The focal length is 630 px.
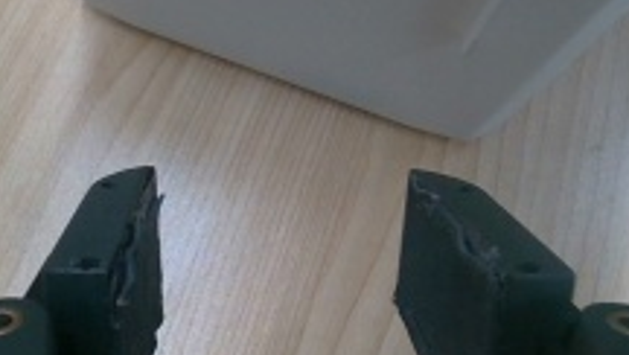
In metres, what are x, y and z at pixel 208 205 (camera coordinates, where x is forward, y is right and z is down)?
(0.211, -0.036, 0.009)

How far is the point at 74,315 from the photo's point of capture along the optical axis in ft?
0.249

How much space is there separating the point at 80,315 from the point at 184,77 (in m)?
0.159

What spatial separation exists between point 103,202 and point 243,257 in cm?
11.5

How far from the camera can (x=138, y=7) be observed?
0.683 ft

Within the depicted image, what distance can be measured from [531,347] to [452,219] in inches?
0.85

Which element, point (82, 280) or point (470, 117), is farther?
point (470, 117)

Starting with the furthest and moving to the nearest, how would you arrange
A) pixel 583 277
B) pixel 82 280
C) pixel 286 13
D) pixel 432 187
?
pixel 583 277 > pixel 286 13 > pixel 432 187 > pixel 82 280

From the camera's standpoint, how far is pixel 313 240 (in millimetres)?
211

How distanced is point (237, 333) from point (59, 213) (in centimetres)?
7.2

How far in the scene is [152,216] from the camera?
103 millimetres

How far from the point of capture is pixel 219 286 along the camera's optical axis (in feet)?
0.667

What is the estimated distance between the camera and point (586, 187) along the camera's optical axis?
22.6 centimetres

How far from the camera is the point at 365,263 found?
0.690 feet

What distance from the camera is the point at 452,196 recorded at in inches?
4.04

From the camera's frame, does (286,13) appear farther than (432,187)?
Yes

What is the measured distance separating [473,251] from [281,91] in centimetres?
14.8

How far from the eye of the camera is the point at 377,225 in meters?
0.215

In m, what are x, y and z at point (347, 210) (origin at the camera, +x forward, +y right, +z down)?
(0.215, 0.011, 0.012)

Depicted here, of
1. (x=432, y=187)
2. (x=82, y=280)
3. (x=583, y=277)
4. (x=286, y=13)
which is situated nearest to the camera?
(x=82, y=280)

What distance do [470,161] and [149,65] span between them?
11.7 centimetres

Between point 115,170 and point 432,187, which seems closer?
point 432,187

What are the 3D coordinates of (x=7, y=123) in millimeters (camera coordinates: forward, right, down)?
(214, -108, -19)
